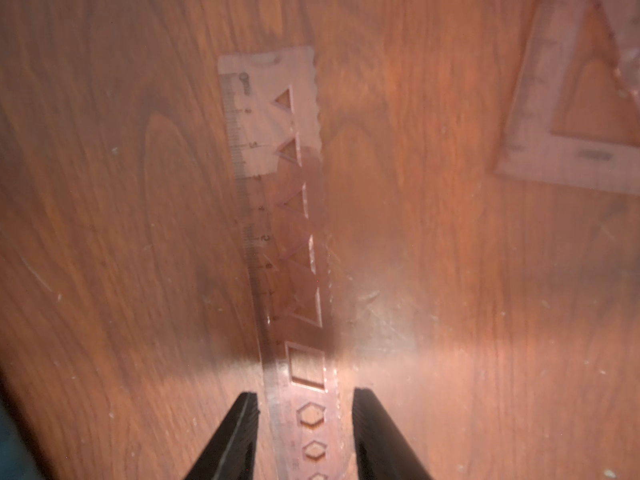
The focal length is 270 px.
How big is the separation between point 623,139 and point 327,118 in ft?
0.349

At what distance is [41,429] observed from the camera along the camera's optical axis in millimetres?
113

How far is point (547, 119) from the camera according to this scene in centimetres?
9.8

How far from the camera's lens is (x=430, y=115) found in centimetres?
9.6

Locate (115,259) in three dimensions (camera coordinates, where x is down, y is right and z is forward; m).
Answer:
(0.007, -0.079, 0.101)

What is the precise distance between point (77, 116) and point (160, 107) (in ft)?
0.096

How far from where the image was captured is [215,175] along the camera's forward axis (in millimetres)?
97

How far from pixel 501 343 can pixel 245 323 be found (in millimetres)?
109

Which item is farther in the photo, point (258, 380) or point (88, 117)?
point (258, 380)

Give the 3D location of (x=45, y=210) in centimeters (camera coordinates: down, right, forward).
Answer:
(-1.0, -10.2, 9.6)

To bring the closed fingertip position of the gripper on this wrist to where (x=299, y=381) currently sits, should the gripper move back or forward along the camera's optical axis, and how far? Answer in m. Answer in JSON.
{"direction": "forward", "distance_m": 0.022}

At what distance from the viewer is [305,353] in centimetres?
11.4

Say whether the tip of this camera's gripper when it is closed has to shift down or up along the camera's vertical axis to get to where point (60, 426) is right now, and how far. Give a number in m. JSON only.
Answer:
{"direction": "down", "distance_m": 0.026}

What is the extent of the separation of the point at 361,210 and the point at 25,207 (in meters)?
0.124

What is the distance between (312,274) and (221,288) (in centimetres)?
3.7

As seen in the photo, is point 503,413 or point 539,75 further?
point 503,413

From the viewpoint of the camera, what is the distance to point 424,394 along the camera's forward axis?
12.1 centimetres

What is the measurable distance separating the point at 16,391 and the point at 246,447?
0.370ft

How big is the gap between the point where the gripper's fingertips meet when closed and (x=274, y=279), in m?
0.041

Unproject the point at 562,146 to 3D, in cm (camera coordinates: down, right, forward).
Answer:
(-3.1, 8.7, 10.0)

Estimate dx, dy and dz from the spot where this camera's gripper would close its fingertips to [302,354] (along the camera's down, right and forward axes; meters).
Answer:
(-0.006, -0.004, 0.019)

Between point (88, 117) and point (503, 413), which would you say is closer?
point (88, 117)

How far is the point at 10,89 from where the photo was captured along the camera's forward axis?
0.087 m

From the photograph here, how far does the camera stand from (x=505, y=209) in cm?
10.4

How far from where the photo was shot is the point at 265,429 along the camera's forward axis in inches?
4.76
